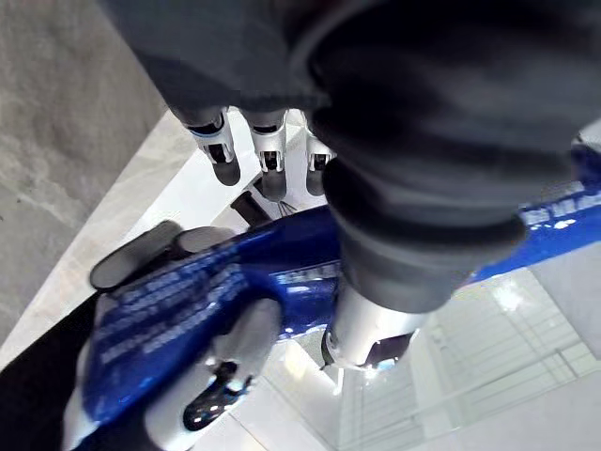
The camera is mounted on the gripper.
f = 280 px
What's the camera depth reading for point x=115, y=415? 81 millimeters
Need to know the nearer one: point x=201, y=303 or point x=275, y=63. point x=275, y=63
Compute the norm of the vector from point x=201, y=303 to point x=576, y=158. 176 millimeters
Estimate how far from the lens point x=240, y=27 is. 65 millimeters
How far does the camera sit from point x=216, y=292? 100 millimeters
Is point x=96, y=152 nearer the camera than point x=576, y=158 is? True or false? false
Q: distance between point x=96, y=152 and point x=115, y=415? 219 millimeters
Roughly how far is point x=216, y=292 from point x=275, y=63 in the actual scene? 73 millimeters
